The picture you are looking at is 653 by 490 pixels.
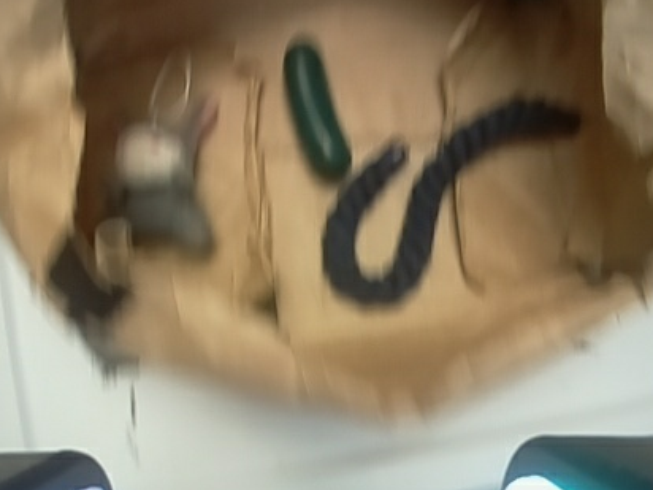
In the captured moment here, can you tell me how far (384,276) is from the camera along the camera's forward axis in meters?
0.265

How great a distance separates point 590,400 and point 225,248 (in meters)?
0.203

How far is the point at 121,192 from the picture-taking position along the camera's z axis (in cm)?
23.6

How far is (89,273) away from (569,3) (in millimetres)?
253

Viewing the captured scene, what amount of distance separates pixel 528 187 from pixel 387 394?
0.584ft

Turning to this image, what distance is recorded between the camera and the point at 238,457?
0.253 m

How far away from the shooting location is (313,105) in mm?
266

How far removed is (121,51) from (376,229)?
162 mm

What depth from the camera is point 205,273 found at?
0.259 m

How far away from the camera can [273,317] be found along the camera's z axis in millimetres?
260

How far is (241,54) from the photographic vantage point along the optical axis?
0.920 ft

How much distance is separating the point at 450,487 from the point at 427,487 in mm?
12

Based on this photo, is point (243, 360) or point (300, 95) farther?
point (300, 95)

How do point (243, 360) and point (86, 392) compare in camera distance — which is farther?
point (86, 392)

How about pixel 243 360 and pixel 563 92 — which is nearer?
pixel 243 360

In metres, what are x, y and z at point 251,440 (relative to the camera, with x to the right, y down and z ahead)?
(-0.038, 0.098, 0.255)

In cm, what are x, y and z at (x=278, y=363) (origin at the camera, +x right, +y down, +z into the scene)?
(-1.3, 3.2, 14.0)

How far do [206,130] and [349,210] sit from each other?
84 mm

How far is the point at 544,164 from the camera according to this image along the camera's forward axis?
28.0 cm

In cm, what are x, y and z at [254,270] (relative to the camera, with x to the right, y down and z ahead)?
(-3.6, 1.2, 26.0)

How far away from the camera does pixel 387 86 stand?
286 millimetres
